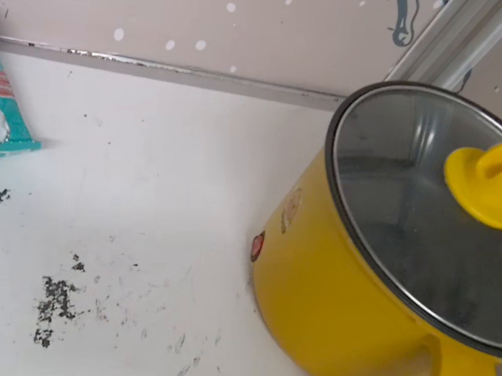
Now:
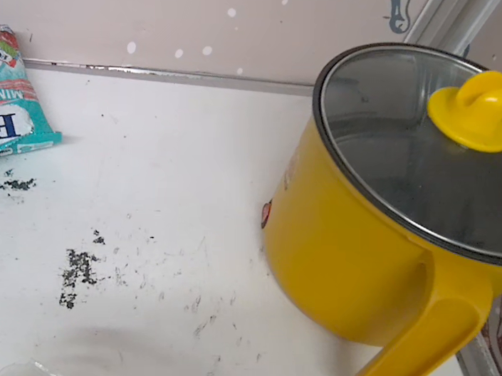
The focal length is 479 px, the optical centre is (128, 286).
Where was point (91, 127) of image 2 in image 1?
[72, 130]
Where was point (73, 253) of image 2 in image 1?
[50, 282]
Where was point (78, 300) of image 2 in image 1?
[55, 338]
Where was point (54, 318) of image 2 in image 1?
[28, 359]
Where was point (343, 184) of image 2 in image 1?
[352, 254]
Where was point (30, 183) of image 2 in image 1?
[4, 194]
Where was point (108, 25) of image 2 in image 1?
[95, 7]
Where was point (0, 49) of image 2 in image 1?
out of view
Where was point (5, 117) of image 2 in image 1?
out of view
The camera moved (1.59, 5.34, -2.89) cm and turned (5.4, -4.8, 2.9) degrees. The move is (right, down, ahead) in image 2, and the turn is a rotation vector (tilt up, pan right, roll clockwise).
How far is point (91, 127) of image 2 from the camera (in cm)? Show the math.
Same point in image 1: (72, 130)
Lens distortion: small, but non-square pixels can throw off triangulation
Depth: about 43.0 cm
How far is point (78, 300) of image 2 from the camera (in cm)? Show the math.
Same point in image 1: (55, 338)
Lens distortion: small
With the camera's turn undone = (55, 338) rotated by (-5.4, 4.8, -2.9) degrees = (99, 386)
Parallax in y = 386 - 300 = 86 px
Pixels from centre = 386 - 286 = 100 px
Depth = (focal length * move down - pixels from centre * move ahead) / parallax = (479 * 5.34 - 100 * (-2.89)) / 86 = (2557.86 - (-289)) / 86 = 2846.86 / 86 = 33.1 cm
